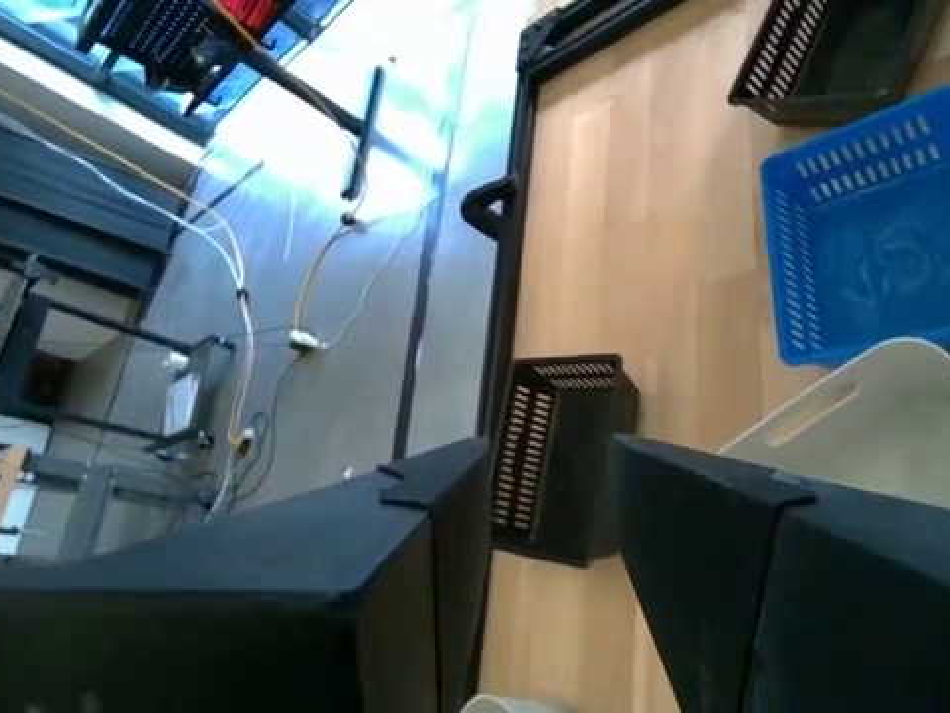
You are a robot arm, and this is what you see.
The white basket near (893, 432) is located 0.35m from the end effector's fingertips.
Relative to the gripper, the bright blue basket near (881, 224) is on the right.
The forward distance from the fingertips along the approach axis to the bright blue basket near (881, 224) is 0.33m.
